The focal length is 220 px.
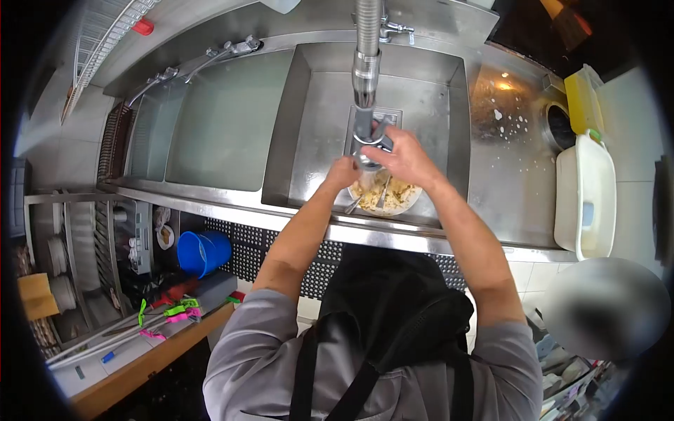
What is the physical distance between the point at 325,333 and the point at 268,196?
18.95 inches

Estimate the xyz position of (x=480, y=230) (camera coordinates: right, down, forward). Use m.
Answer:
(0.217, 0.031, 0.287)

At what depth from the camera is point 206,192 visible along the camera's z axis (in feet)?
1.967

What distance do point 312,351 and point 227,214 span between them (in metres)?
0.465

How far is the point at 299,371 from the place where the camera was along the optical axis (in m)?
0.178

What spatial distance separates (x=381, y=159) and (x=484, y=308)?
0.975 ft

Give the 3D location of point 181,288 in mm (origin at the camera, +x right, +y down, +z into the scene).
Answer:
(-1059, 515, 1068)

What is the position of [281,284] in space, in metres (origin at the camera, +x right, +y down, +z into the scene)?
(-0.095, 0.116, 0.318)

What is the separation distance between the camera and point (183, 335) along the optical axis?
0.902m

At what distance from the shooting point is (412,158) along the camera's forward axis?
318 millimetres

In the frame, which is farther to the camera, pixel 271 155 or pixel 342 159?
pixel 271 155

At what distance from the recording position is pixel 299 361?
0.629 ft

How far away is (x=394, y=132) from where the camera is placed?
32.5 cm

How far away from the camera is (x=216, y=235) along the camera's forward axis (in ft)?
4.897

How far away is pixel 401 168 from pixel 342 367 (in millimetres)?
290

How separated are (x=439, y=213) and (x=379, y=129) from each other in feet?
0.554

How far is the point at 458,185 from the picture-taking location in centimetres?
59.1

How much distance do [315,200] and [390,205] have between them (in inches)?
13.04

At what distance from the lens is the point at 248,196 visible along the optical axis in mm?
581
